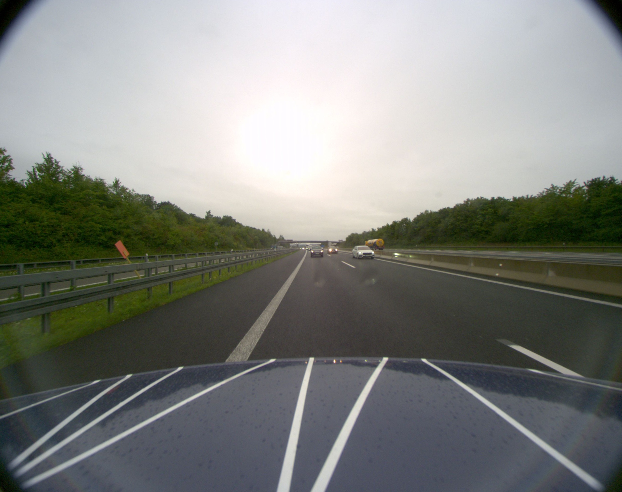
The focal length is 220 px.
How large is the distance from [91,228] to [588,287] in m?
33.6

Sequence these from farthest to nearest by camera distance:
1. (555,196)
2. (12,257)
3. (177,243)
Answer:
1. (555,196)
2. (177,243)
3. (12,257)

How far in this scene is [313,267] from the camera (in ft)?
57.4

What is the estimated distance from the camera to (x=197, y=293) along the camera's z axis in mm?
8298

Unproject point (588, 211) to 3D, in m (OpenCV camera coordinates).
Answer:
(45.08, -6.10, 35.71)

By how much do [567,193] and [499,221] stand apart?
11536 millimetres

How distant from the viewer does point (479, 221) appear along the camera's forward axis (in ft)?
170

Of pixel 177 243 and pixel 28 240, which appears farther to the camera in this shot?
pixel 177 243

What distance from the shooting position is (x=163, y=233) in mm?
32835

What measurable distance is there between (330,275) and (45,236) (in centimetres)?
2377

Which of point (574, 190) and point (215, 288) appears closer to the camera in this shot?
point (215, 288)

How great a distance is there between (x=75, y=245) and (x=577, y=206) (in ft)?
241

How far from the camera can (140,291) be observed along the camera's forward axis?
6057 mm

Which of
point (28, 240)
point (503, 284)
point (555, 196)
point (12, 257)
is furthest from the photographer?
point (555, 196)

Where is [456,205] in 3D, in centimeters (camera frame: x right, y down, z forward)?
(4187, -1242, 6330)

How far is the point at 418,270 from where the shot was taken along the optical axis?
43.8 feet

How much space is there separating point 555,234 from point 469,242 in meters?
16.7

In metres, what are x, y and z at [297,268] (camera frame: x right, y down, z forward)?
(-1.07, 1.49, 16.20)

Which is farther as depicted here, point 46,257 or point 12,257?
point 46,257

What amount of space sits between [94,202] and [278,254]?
20860 mm

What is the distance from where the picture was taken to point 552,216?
38.2 metres

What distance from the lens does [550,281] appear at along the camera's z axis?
7205 mm

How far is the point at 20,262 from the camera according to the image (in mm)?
15545
